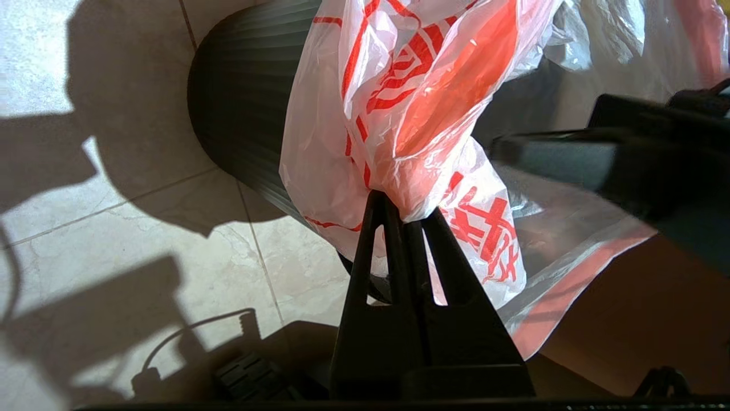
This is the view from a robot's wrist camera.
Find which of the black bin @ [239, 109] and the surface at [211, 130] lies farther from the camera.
The surface at [211, 130].
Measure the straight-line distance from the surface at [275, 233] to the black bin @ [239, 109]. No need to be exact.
0.22 metres.
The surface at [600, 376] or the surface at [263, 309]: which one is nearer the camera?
The surface at [263, 309].
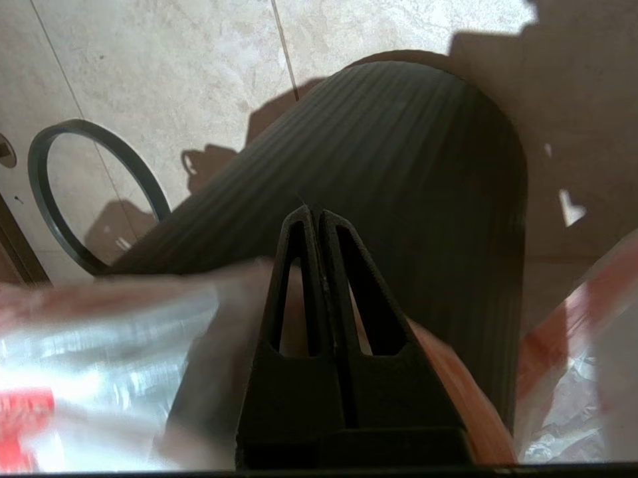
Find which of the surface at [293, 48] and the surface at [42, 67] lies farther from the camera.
The surface at [42, 67].
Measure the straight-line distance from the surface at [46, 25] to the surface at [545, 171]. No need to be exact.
0.55 metres.
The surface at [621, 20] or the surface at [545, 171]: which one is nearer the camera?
The surface at [621, 20].
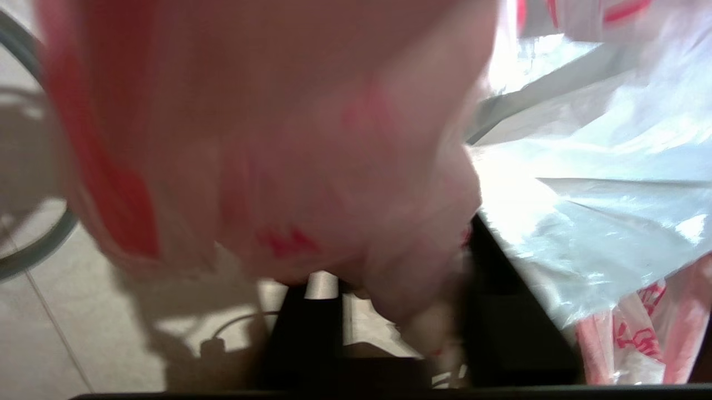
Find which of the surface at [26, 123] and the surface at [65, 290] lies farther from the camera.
The surface at [65, 290].
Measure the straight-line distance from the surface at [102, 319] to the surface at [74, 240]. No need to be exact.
0.10 metres.
